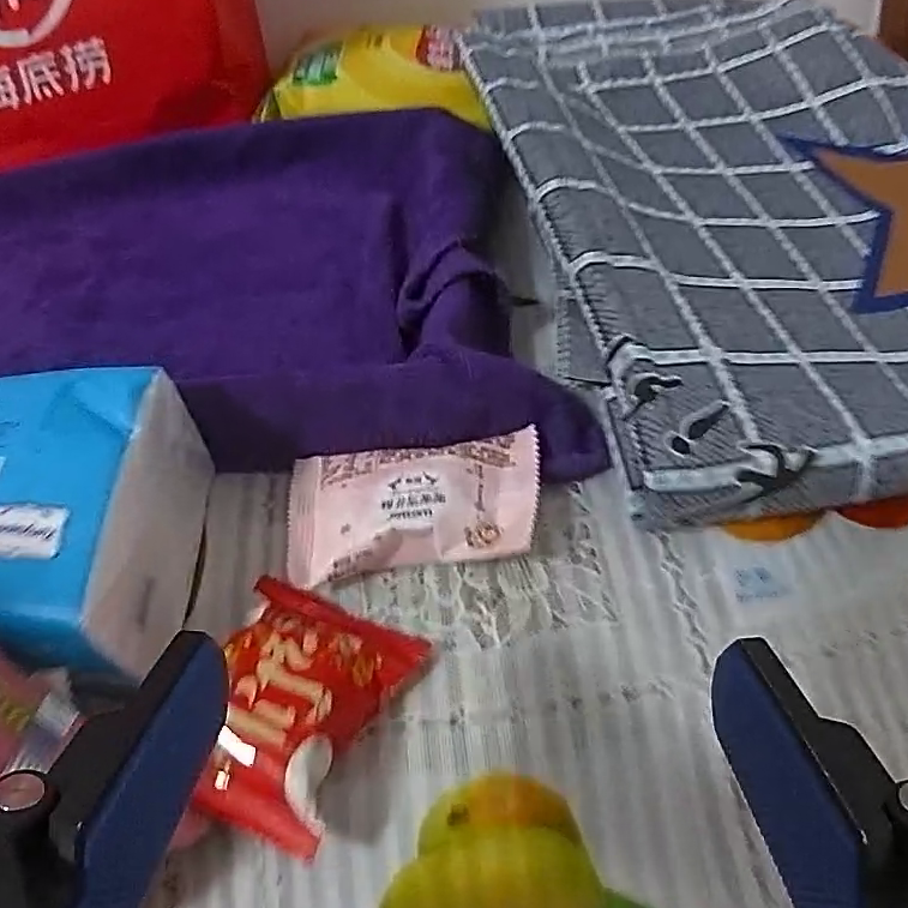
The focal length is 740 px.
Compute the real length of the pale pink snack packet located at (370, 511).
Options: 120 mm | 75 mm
75 mm
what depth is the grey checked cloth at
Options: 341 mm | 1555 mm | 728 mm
341 mm
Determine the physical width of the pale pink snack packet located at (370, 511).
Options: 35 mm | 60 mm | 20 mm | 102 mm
35 mm
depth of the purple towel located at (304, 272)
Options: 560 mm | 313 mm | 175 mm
313 mm
